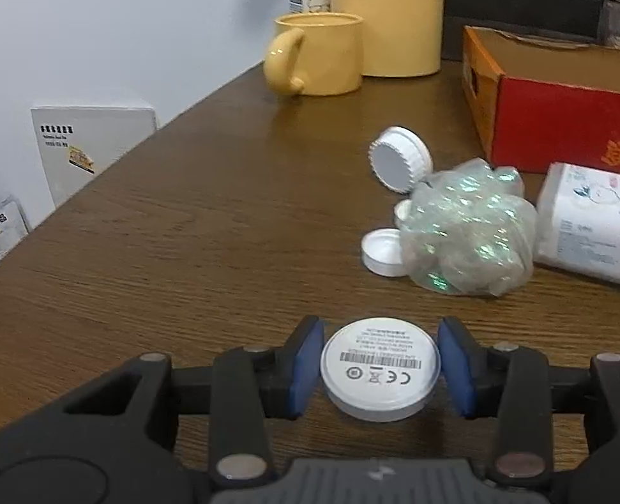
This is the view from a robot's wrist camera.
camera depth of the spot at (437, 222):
0.20 m
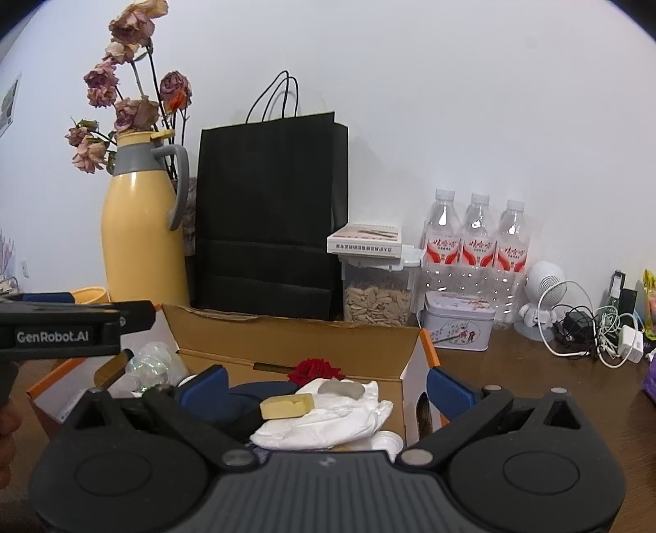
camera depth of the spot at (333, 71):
0.45 m
